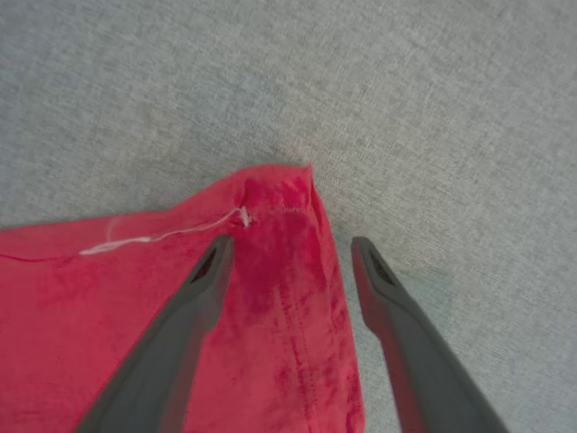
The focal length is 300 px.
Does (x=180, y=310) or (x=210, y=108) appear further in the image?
(x=210, y=108)

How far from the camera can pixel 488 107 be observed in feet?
0.374

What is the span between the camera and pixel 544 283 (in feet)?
0.441

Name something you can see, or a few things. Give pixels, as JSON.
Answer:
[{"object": "loose white thread", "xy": [144, 239]}]

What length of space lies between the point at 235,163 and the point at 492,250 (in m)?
0.114

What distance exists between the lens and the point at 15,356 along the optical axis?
0.109m

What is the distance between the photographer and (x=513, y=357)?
142 mm

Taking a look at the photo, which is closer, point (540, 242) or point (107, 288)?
point (107, 288)

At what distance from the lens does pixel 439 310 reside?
0.425 feet

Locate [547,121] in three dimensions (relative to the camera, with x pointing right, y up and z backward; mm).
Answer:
(106, 39, -119)

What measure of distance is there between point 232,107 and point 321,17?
0.043 metres

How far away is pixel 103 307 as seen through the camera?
0.109 meters

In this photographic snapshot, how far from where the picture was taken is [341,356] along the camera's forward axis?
0.410ft

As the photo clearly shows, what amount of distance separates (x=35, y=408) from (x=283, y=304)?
0.370ft

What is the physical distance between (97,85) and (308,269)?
9.7 cm

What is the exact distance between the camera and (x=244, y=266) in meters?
0.109

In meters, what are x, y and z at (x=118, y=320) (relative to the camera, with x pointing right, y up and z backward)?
(-0.065, -0.040, -0.110)

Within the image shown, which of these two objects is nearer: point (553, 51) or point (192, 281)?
point (192, 281)
